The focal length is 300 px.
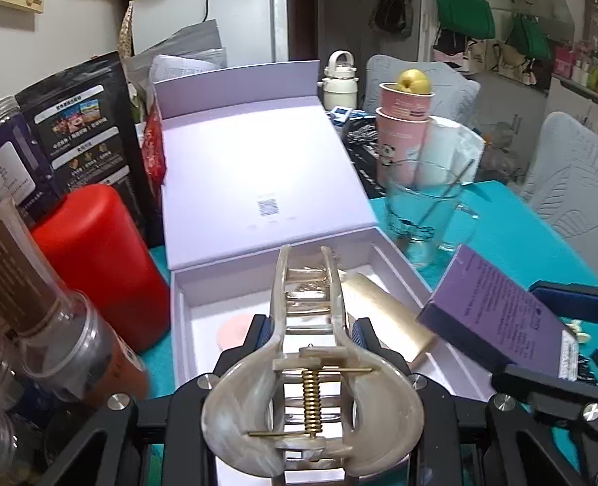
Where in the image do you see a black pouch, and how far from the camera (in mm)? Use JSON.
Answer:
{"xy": [88, 134], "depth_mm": 251}

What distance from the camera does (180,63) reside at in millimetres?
431

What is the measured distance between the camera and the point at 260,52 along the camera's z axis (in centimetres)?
84.3

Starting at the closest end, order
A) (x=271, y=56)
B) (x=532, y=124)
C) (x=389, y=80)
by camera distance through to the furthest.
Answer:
(x=389, y=80)
(x=271, y=56)
(x=532, y=124)

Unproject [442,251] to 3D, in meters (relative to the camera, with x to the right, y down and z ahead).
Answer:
(0.188, 0.011, 0.367)

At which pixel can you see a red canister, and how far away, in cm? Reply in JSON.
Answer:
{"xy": [98, 257], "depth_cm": 19.9}

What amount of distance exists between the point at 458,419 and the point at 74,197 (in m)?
0.302

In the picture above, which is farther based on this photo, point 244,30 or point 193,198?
point 244,30

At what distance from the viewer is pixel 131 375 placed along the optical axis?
0.201 m

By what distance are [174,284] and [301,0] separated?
3.877 meters

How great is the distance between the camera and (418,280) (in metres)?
0.263

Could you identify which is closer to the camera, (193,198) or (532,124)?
(193,198)

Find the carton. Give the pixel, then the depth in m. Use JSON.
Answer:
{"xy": [498, 317], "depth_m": 0.106}

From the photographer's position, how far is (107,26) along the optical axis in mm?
623

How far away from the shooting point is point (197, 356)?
0.261m

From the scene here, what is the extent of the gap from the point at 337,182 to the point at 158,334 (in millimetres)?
253

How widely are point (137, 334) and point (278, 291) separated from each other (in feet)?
0.712

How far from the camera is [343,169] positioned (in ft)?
1.130

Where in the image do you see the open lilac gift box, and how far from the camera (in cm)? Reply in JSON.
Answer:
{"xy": [192, 277], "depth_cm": 28.4}

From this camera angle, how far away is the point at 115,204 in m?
0.219

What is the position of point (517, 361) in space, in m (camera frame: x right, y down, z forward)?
(0.087, 0.048, 0.092)
